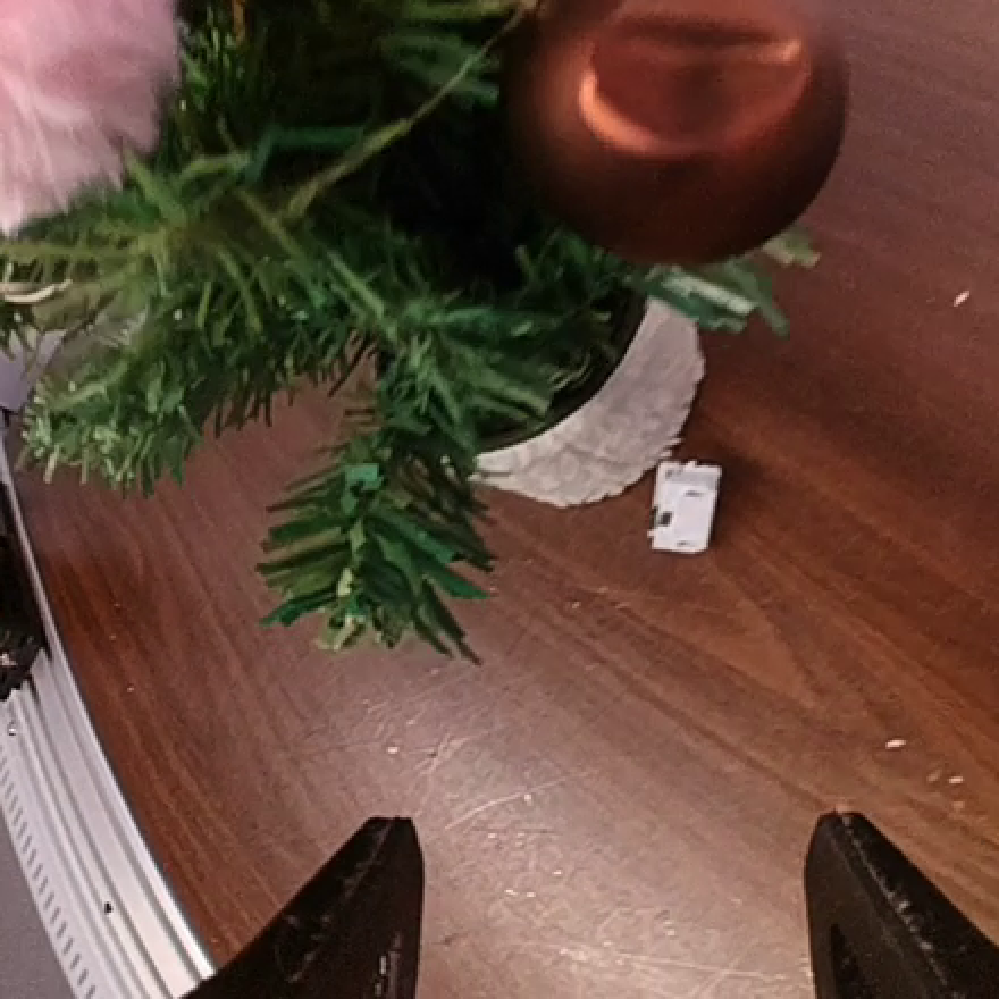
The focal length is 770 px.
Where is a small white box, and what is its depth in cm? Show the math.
Position in the image: (689, 487)
Endpoints: (680, 553), (690, 465)
Span in pixels = sqrt((690 - 680)**2 + (553 - 465)**2) = 89 px
Real span ~ 2.9 cm
Depth = focal length * real span / span in pixels = 770 * 2.9 / 89 = 25.1 cm
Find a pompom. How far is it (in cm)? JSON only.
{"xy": [17, 23], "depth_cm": 5.7}
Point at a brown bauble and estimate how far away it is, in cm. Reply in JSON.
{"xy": [677, 73], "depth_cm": 8.2}
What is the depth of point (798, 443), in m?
0.254
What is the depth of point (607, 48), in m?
0.082
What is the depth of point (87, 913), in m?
0.304
